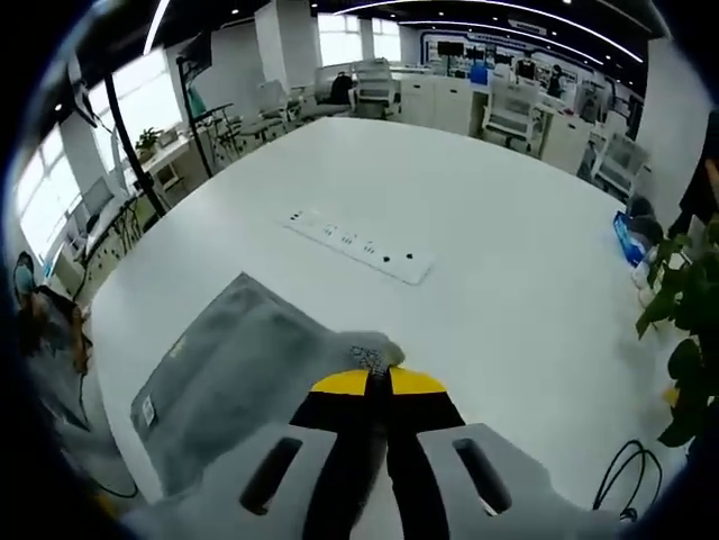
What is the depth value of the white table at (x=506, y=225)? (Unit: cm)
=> 37.4 centimeters, roughly.
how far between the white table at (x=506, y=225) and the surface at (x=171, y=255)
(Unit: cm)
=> 69.5 centimeters or so.
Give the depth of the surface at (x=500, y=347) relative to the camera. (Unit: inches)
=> Depth: 9.4 inches.
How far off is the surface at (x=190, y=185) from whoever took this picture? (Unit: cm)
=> Maybe 221.7 centimeters.
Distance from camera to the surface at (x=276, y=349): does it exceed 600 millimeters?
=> No
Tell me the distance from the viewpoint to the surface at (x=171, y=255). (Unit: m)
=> About 0.393 meters.
